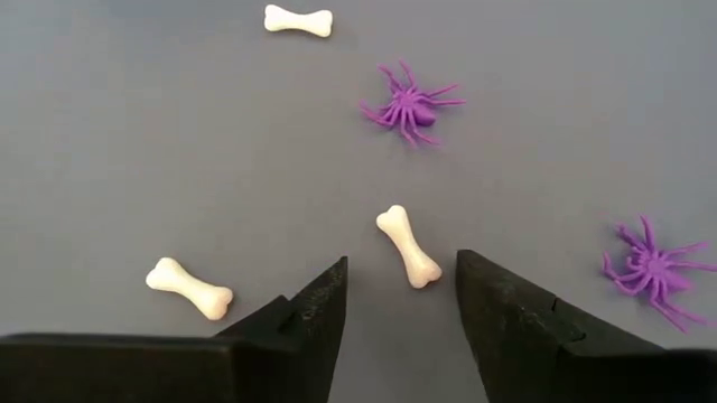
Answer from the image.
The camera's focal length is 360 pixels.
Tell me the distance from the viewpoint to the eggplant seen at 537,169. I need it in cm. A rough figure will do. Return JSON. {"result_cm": null}
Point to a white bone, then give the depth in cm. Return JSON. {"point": [408, 245], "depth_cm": 11}
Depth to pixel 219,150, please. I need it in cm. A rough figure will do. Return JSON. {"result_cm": 12}
